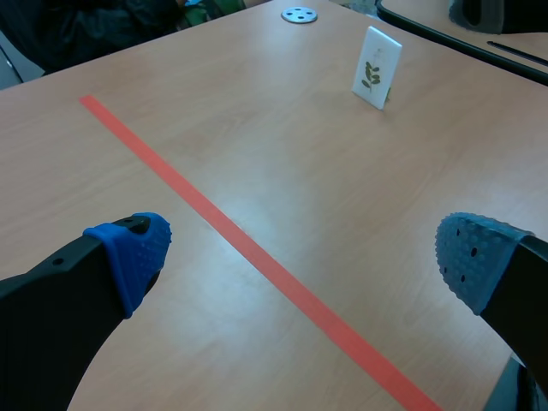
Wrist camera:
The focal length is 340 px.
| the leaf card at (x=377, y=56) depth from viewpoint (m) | 0.458 |
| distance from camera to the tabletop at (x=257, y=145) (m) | 0.430 |
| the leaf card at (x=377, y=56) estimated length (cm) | 9.1 |
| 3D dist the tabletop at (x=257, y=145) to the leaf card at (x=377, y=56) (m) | 0.210 |
